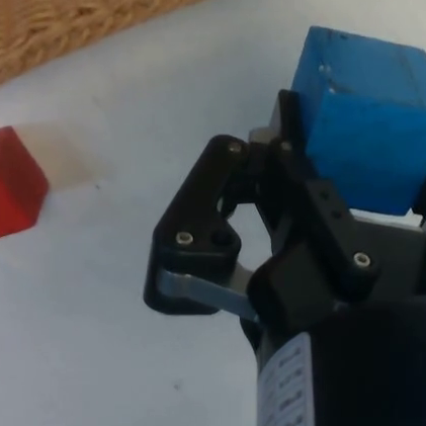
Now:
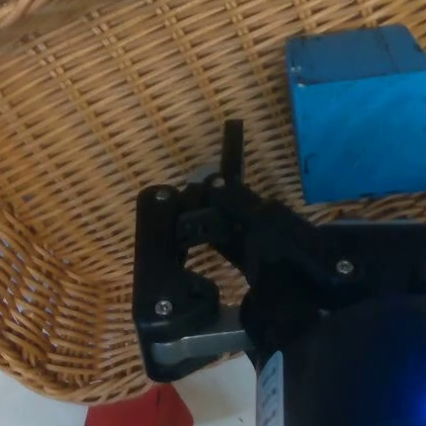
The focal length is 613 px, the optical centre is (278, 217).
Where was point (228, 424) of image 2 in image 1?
[86, 191]
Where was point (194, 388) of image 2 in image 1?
[46, 146]
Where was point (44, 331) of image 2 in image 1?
out of view
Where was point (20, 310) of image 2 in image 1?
out of view
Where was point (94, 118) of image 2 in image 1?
out of view
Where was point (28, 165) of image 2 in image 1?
out of view
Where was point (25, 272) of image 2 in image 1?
out of view
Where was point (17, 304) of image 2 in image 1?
out of view
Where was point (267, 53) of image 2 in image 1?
out of view
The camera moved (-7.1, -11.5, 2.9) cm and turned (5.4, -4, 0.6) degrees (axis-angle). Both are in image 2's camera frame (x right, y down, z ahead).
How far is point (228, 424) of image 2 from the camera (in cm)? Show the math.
Same point in image 1: (86, 191)
Lens distortion: small
Without the rotation = (86, 191) rotated by (-5.4, 4, -0.6) degrees = (132, 251)
Shift in y = 251 - 424 = -173 px
Pixels from centre = 251 - 217 = 34 px
Depth = (focal length * move down - pixels from centre * move ahead) / shift = (613 * (-11.5) - 34 * 2.9) / (-173) = (-7049.5 - 98.6) / (-173) = -7148.1 / (-173) = 41.3 cm
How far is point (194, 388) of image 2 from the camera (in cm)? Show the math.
Same point in image 1: (46, 146)
Lens distortion: small
Without the rotation = (46, 146) rotated by (-5.4, 4, -0.6) degrees = (95, 207)
Shift in y = 207 - 388 = -181 px
Pixels from centre = 207 - 217 = -10 px
Depth = (focal length * move down - pixels from centre * move ahead) / shift = (613 * (-11.5) - (-10) * 2.9) / (-181) = (-7049.5 - (-29)) / (-181) = -7020.5 / (-181) = 38.8 cm
